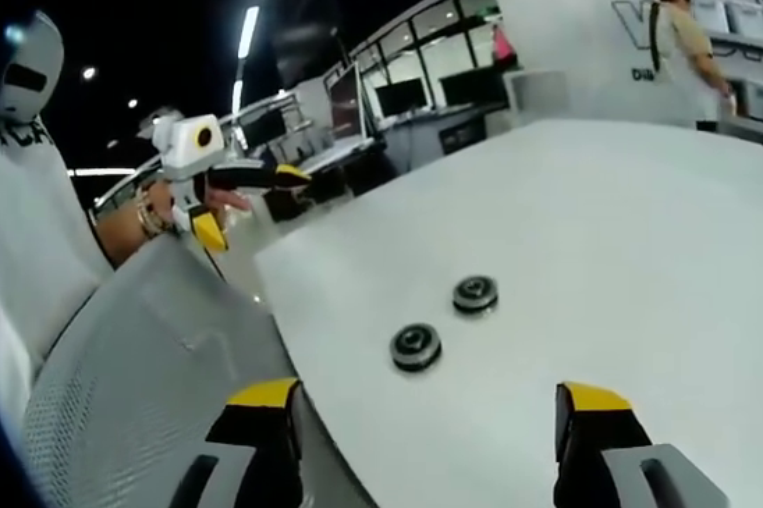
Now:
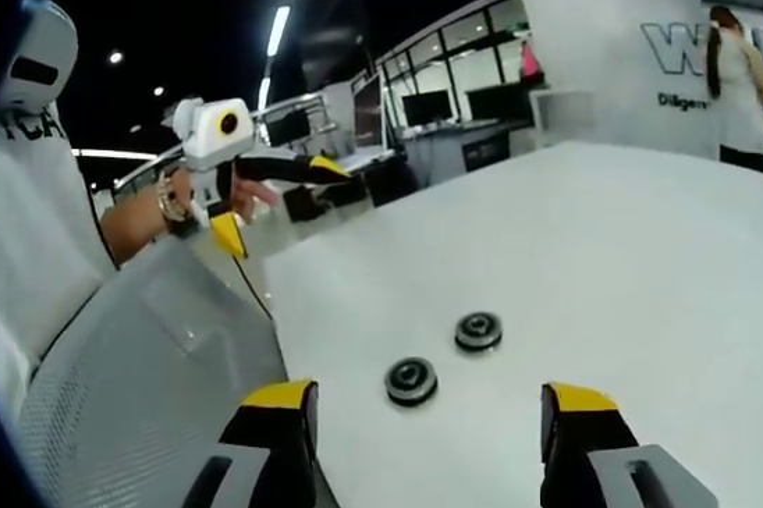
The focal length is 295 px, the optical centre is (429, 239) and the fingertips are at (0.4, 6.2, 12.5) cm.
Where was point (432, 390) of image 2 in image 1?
[437, 353]
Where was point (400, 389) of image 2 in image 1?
[405, 353]
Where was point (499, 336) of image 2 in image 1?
[495, 297]
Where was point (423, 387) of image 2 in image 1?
[428, 351]
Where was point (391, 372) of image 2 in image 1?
[396, 339]
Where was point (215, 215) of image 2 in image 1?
[197, 215]
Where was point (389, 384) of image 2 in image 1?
[394, 351]
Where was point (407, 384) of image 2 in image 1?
[412, 348]
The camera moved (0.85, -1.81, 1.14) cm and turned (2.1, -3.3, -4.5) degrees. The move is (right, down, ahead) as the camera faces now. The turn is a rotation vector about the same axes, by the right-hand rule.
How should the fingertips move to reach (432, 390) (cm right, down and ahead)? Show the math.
Match in image 1: (437, 353)
Lens distortion: too large to triangulate
Depth by eye ≈ 21.4 cm
Right of the camera ≈ 0.2 cm
Down from the camera ≈ 12.1 cm
Offset = (right, down, depth) - fingertips = (0.2, 12.1, 21.4) - (0.4, 6.2, 12.5) = (-0.2, 5.9, 8.9) cm
Would the fingertips close on that exact spot? no
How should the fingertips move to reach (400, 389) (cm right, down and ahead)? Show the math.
Match in image 1: (405, 353)
Lens distortion: too large to triangulate
Depth by eye ≈ 20.9 cm
Right of the camera ≈ -2.3 cm
Down from the camera ≈ 11.7 cm
Offset = (right, down, depth) - fingertips = (-2.3, 11.7, 20.9) - (0.4, 6.2, 12.5) = (-2.7, 5.5, 8.4) cm
Would the fingertips close on that exact spot? no
